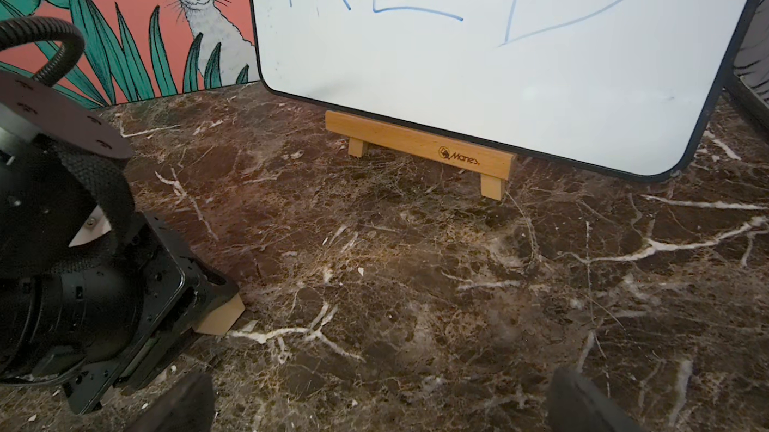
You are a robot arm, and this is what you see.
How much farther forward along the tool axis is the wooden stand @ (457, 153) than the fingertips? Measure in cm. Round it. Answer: around 23 centimetres
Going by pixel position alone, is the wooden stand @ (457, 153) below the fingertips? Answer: no
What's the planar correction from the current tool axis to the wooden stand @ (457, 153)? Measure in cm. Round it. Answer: 7 centimetres right and 4 centimetres down
